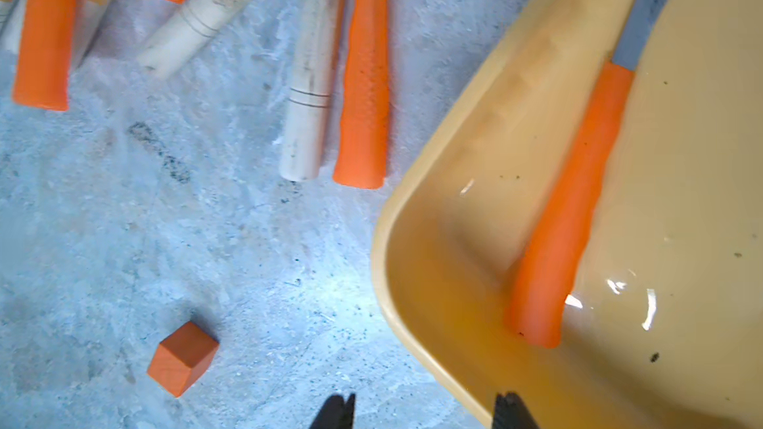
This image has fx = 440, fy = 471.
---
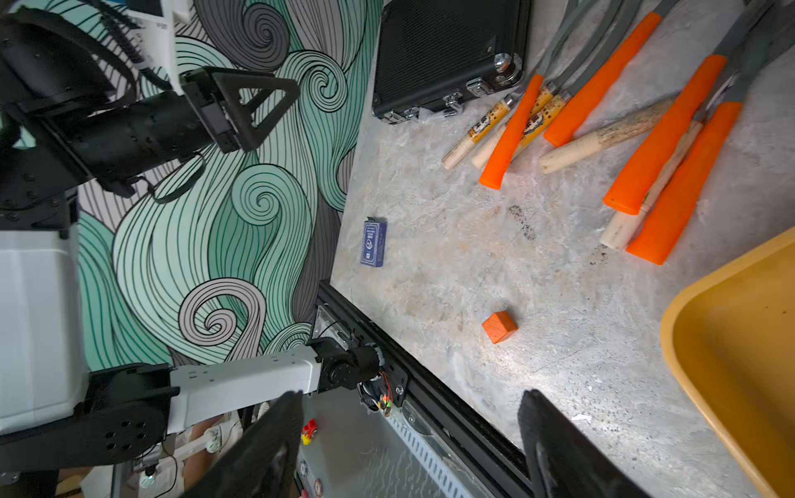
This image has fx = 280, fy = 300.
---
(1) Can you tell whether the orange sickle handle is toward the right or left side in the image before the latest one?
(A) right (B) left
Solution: (B) left
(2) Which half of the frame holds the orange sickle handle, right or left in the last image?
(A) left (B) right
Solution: (B) right
